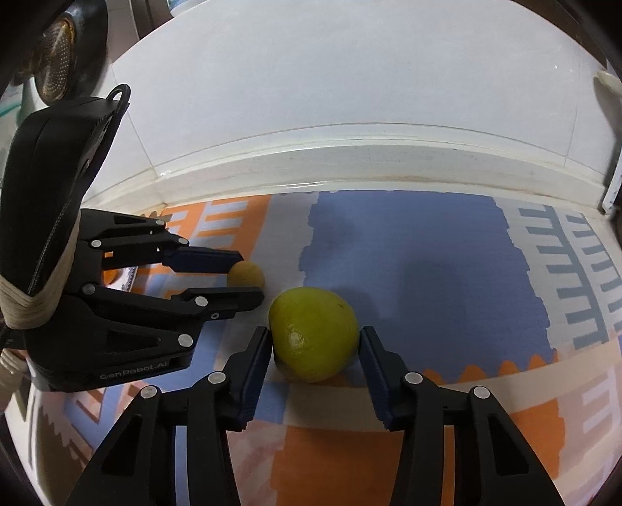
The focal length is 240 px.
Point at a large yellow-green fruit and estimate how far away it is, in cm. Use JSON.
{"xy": [313, 333], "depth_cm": 10.1}
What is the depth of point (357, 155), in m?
0.224
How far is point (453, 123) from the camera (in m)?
0.187
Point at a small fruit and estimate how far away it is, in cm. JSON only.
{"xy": [246, 274], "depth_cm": 15.6}
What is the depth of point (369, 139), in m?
0.214
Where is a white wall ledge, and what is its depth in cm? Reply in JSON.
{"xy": [350, 156], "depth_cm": 22.6}
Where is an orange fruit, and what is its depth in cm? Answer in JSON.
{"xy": [110, 275], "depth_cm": 21.0}
